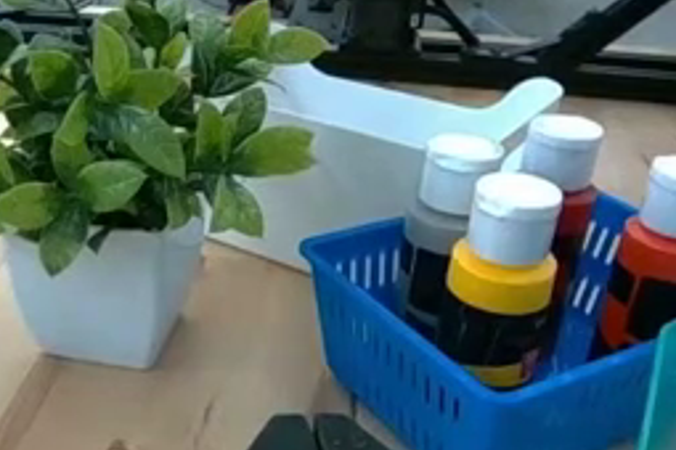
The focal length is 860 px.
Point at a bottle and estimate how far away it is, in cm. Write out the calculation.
Pixel: (494, 316)
Edge pixels: (449, 269), (553, 289)
Size in the image = sqrt((553 - 449)^2 + (289 - 269)^2) = 106 px
Actual size ≈ 3.4 cm
Distance from the camera = focal length * actual size / size in the image = 860 * 3.4 / 106 = 27.6 cm
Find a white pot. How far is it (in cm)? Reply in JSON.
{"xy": [99, 308], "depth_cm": 33.4}
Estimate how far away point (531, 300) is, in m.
0.280
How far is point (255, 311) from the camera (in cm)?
39.3
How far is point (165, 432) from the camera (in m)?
0.320
